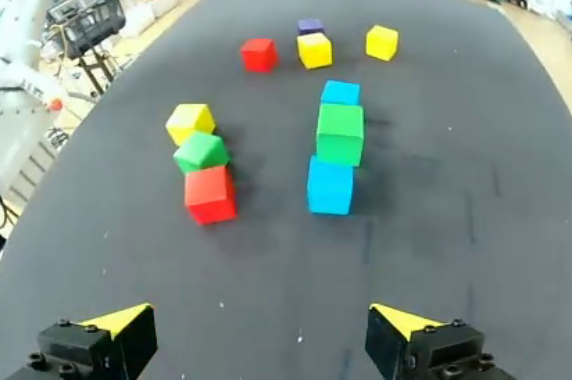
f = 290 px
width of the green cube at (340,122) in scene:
2.8 cm.
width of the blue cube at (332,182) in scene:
3.0 cm.
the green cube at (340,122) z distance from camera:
17.8 cm.
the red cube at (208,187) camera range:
20.5 cm.
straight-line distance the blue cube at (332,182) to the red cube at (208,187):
8.6 cm.
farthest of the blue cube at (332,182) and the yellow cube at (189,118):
The yellow cube.
